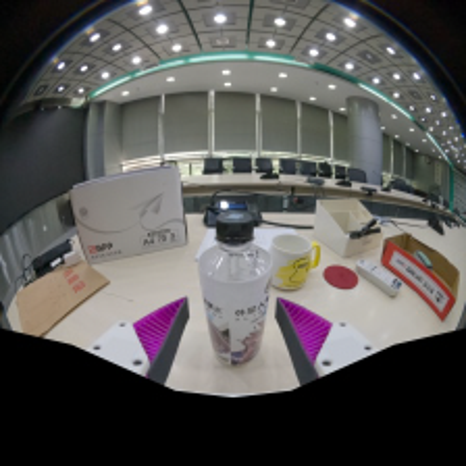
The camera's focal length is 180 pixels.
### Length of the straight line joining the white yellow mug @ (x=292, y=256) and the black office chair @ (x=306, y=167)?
Just about 5418 millimetres.

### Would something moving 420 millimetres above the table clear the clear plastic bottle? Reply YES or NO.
YES

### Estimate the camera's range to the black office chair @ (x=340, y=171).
About 5210 millimetres from the camera.

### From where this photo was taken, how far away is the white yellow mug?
Depth: 299 millimetres.

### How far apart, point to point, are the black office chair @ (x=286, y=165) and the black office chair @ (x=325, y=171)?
It's about 1468 millimetres.

